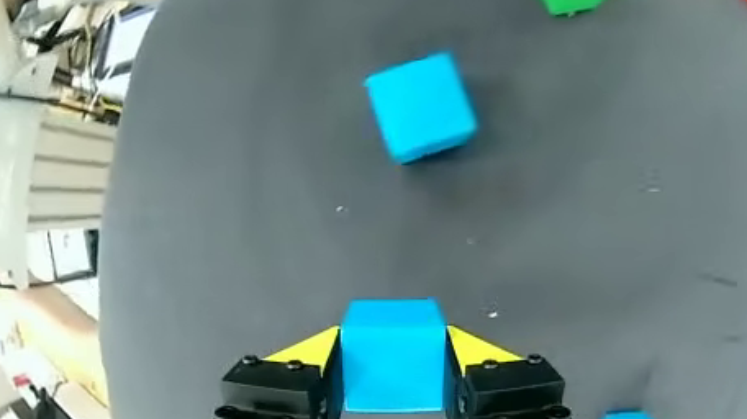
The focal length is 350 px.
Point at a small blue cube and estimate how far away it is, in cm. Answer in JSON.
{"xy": [421, 107], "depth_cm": 11.1}
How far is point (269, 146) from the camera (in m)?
0.144
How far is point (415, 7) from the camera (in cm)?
14.0
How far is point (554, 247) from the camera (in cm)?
13.9
